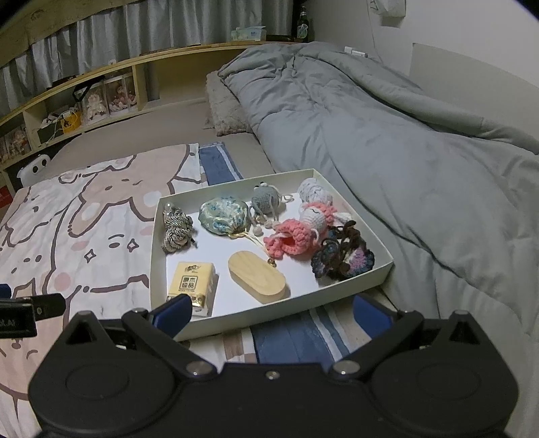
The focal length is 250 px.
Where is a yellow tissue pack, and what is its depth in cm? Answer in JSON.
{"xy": [192, 283], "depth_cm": 31.6}
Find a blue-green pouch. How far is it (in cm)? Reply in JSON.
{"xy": [222, 216], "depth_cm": 41.7}
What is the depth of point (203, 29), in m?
1.034
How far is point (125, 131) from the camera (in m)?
0.882
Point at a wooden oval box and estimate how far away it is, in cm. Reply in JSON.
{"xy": [258, 278], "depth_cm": 32.9}
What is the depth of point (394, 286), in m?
0.317
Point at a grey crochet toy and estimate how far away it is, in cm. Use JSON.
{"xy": [266, 199], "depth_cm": 43.7}
